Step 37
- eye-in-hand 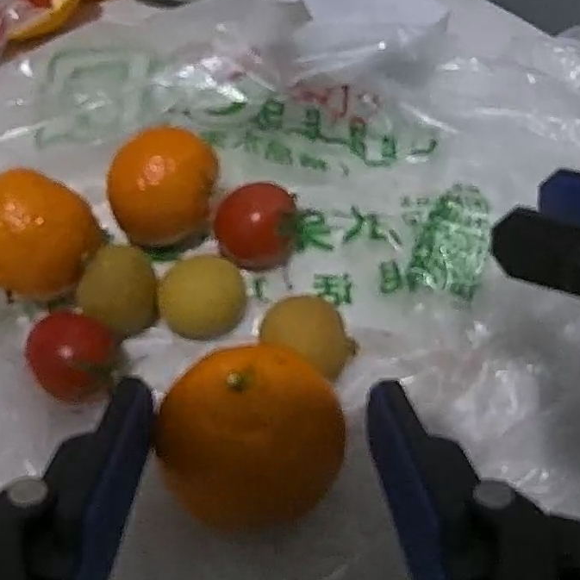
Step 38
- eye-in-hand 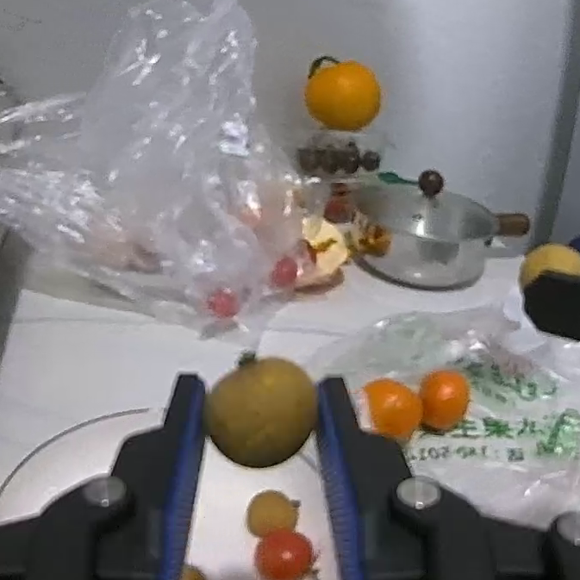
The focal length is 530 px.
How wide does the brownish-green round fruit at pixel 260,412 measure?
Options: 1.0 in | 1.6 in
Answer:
1.0 in
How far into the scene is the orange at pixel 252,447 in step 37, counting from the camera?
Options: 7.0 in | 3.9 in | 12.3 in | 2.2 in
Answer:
3.9 in
